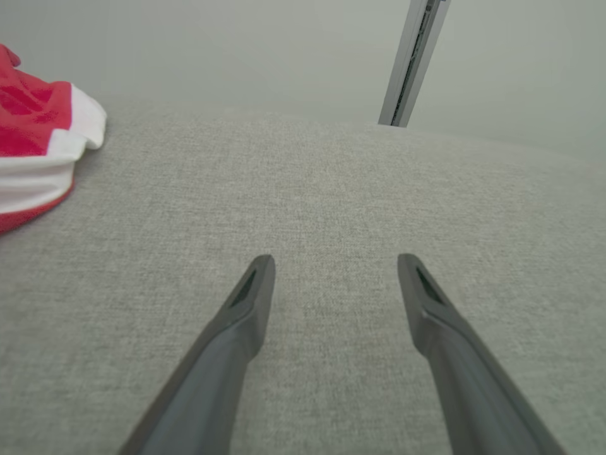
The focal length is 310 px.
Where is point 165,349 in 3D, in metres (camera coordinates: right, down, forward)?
(-0.046, 0.041, 0.106)

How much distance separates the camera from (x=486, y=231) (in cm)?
17.0

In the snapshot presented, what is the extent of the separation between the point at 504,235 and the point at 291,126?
18.2 centimetres

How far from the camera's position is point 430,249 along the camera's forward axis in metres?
0.153

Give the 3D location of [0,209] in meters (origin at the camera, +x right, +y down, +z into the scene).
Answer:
(-0.123, -0.007, 0.135)

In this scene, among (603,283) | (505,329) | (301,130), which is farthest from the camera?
(301,130)

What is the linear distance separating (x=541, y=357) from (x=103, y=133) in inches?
10.68

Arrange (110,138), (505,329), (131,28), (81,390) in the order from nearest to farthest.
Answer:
(81,390) → (505,329) → (110,138) → (131,28)

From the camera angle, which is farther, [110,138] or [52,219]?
[110,138]

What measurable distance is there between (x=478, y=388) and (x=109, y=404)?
0.100m

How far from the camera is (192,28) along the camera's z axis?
57.7 cm

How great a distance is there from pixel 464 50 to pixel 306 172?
60.5cm

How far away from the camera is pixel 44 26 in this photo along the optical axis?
570 millimetres

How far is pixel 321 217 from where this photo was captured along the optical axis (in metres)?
0.166

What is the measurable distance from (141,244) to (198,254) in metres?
0.025

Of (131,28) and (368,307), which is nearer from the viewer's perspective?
(368,307)

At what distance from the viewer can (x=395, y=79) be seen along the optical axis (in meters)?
0.632

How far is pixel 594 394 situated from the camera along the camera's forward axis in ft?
0.327

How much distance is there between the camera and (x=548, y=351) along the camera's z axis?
0.112 metres

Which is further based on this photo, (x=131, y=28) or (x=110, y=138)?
(x=131, y=28)

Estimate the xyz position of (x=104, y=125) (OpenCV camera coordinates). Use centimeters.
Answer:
(-13.3, -6.9, 22.3)

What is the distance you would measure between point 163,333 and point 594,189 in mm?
344

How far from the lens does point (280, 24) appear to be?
57.4 cm
